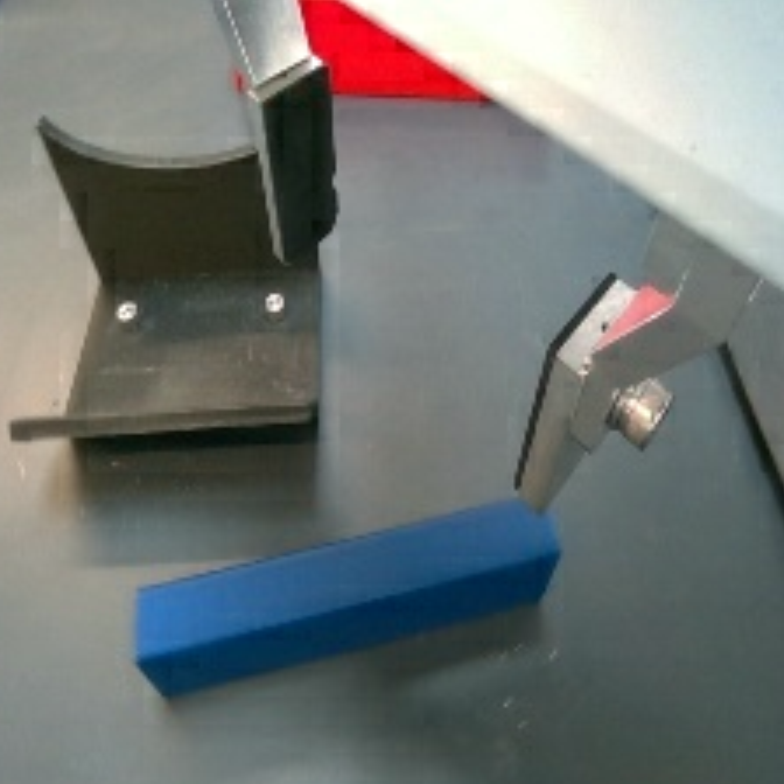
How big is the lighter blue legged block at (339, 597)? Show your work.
Physical size ≈ 14.8 cm
Edges: (137, 646), (559, 544)
Size in pixels = √((559 − 137)² + (646 − 544)²) = 434 px
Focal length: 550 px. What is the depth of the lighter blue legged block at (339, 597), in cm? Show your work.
Depth = focal length × physical size / size in pixels = 550 × 14.8 / 434 = 18.8 cm
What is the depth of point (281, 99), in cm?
13.8
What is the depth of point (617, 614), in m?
0.219
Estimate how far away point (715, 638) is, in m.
0.214
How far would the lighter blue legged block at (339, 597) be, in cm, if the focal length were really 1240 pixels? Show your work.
Depth = focal length × physical size / size in pixels = 1240 × 14.8 / 434 = 42.3 cm
